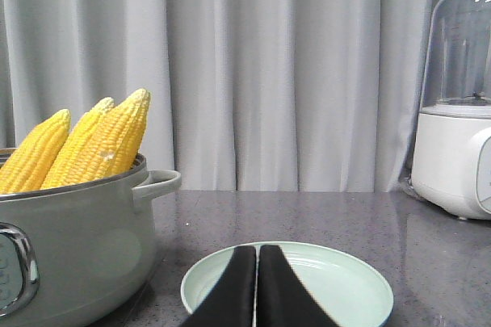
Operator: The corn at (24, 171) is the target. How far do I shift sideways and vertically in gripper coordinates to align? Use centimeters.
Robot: Shift 24.4 centimeters left and 7.9 centimeters down.
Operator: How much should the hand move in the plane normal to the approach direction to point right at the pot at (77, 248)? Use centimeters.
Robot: It's 14.2 centimeters left and 9.9 centimeters down in the gripper's frame.
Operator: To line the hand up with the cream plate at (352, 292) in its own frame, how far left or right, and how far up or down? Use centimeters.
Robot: You'd move 9.6 centimeters right and 18.4 centimeters down.
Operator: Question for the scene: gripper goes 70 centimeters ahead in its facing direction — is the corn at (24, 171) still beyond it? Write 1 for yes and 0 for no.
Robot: 0
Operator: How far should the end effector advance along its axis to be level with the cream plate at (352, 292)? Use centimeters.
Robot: Roughly 23.1 centimeters.
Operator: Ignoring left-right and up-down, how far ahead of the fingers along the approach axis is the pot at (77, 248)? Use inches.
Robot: It's 7.0 inches.
